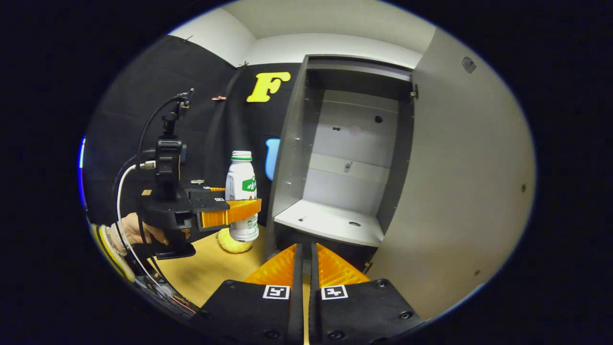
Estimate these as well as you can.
* **point (210, 176) observed depth (cm):** 87.8
* **point (210, 160) distance from point (397, 75) (cm):** 111.6
* **point (397, 75) camera range (cm):** 32.1
